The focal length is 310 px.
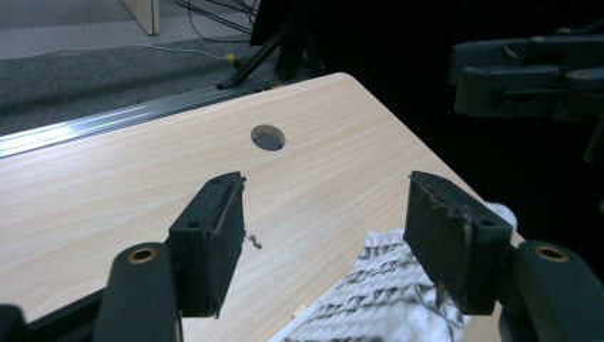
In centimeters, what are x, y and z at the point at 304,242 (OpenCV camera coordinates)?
(0.2, 8.1, 34.8)

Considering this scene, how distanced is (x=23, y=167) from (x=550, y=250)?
1.326 feet

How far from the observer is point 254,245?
328mm

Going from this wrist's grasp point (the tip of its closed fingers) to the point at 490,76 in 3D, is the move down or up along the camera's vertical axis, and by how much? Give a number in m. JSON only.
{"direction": "up", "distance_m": 0.055}

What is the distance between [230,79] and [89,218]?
118.4 cm

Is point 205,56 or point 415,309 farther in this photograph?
point 205,56

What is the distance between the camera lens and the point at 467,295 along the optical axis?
0.238 ft

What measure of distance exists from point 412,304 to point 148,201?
0.281 meters

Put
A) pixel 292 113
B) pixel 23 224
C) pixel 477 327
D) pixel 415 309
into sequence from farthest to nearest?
pixel 292 113
pixel 477 327
pixel 23 224
pixel 415 309

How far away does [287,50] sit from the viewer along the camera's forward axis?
55.62 inches

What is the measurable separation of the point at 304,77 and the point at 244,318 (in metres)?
1.422

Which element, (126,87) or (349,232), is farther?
(126,87)

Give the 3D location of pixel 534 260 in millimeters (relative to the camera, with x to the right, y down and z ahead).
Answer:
(46, 18, 61)

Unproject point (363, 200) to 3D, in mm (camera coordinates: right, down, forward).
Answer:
(82, 39, 413)

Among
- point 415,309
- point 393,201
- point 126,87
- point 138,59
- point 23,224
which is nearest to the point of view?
point 415,309

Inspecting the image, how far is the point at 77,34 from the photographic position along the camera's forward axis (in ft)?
4.224

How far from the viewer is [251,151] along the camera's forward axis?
1.325ft

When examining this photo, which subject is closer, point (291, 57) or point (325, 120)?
point (325, 120)

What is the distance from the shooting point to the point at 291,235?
34.9 cm

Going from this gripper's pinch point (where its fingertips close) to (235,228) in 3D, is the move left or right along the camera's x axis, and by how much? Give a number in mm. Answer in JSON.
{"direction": "left", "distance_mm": 29}

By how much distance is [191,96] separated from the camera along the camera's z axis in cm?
127.8

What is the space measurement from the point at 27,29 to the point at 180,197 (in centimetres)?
143.0

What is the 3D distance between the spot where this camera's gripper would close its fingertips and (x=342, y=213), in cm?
28.3

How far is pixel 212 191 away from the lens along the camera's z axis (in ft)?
0.290

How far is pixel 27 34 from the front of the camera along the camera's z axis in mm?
1203

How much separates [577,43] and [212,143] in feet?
1.142

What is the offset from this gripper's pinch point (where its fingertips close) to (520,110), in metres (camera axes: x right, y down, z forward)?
(0.101, -0.038, 0.042)
